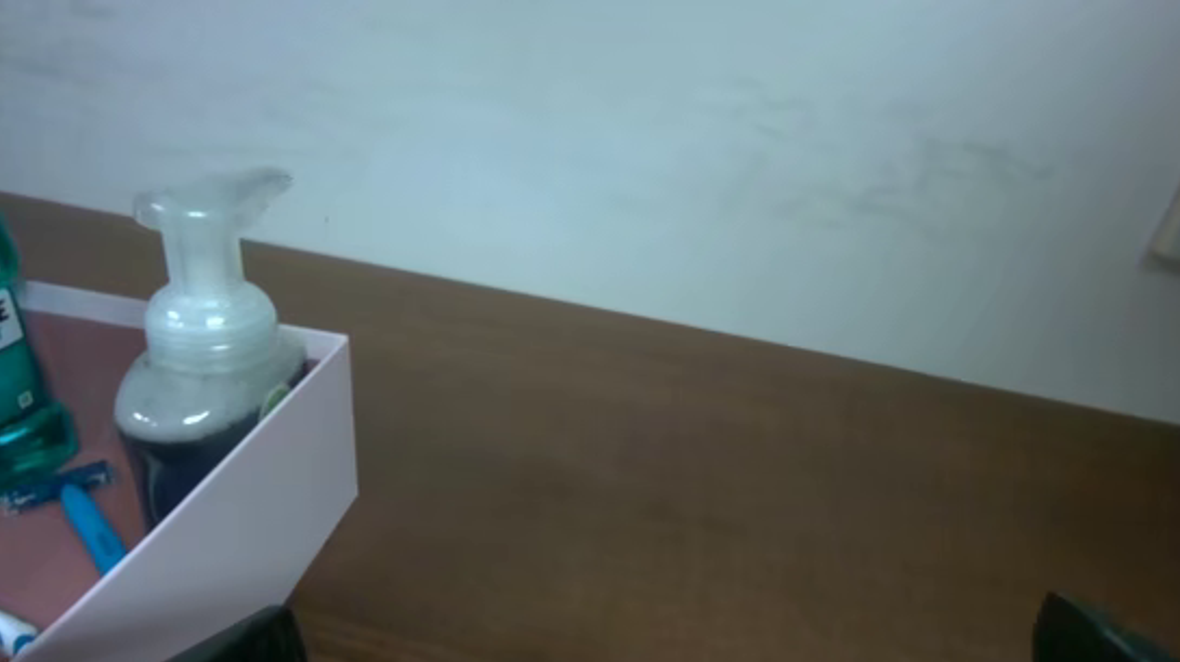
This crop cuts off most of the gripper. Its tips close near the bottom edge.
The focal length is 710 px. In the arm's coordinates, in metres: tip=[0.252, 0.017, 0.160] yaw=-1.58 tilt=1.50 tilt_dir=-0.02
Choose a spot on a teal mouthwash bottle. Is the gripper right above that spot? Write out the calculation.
Teal mouthwash bottle: pixel (16, 440)
Spot straight below the gripper: below the image
Offset right in the image ≈ -0.273 m
Offset up in the image ≈ 0.203 m
Image right, in the arm's axes = (cos(yaw), sin(yaw)) = (cos(-1.58), sin(-1.58)) = (-0.009, -1.000)
Image up, in the arm's axes = (-sin(yaw), cos(yaw)) = (1.000, -0.009)
Move = offset right * image right + offset up * image up = -0.273 * (-0.009, -1.000) + 0.203 * (1.000, -0.009) = (0.205, 0.271) m
Goal = tip + move = (0.252, 0.017) + (0.205, 0.271) = (0.457, 0.288) m
Length of the move = sqrt(0.205^2 + 0.271^2) = 0.340 m
Lined up (within 0.02 m)? 0.340 >= 0.02, so no
